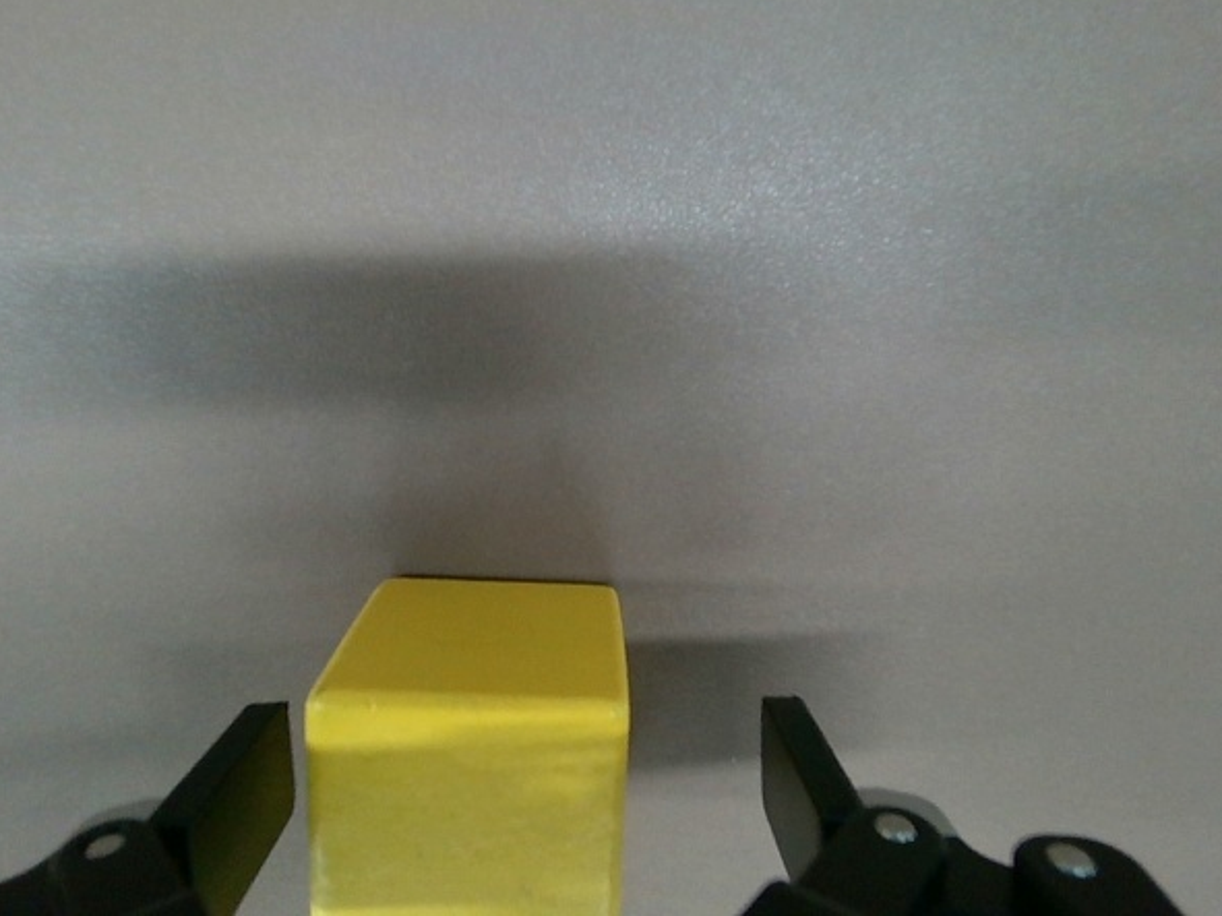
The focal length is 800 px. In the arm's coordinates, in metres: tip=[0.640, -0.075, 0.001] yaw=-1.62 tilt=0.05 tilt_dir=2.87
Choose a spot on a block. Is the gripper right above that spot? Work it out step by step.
Block: at (468, 751)
Where the gripper would land: (527, 714)
Gap right in the picture ≈ -0.006 m
Gap up in the picture ≈ 0.017 m, ignoring height (the point only appears below the landing spot because of the viewpoint)
Picture right, in the arm's axes = (cos(yaw), sin(yaw)) = (cos(-1.62), sin(-1.62)) = (-0.049, -0.999)
Picture up, in the arm's axes = (-sin(yaw), cos(yaw)) = (0.999, -0.049)
Move = gap right × picture right + gap up × picture up = -0.006 × (-0.049, -0.999) + 0.017 × (0.999, -0.049) = (0.017, 0.005) m
New position = tip + move = (0.640, -0.075) + (0.017, 0.005) = (0.657, -0.070) m
Length of the move = √(0.017² + 0.005²) = 0.018 m
Lined up (within 0.02 m)? 0.018 < 0.02, so yes
